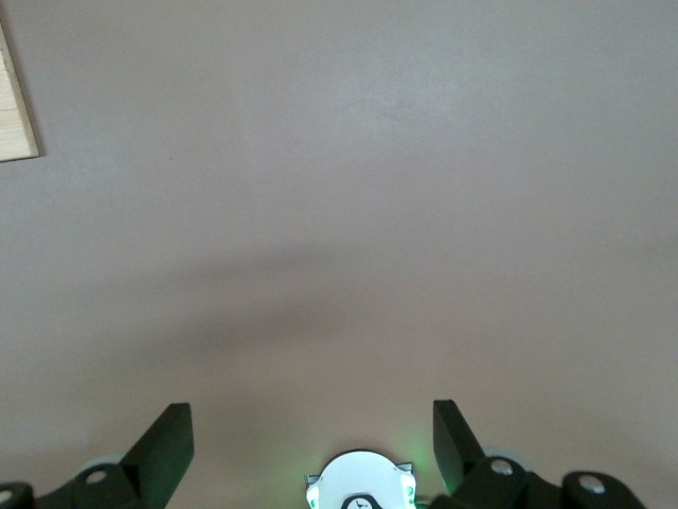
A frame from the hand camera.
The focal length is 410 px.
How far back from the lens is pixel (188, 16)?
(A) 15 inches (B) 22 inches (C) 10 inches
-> B
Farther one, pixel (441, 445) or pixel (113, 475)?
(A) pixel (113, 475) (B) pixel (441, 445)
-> B
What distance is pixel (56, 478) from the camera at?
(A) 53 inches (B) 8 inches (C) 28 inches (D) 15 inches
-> C
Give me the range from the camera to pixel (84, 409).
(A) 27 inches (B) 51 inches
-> A
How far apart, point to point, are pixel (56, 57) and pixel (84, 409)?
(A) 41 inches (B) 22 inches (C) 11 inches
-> B
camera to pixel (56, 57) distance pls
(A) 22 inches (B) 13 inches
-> A
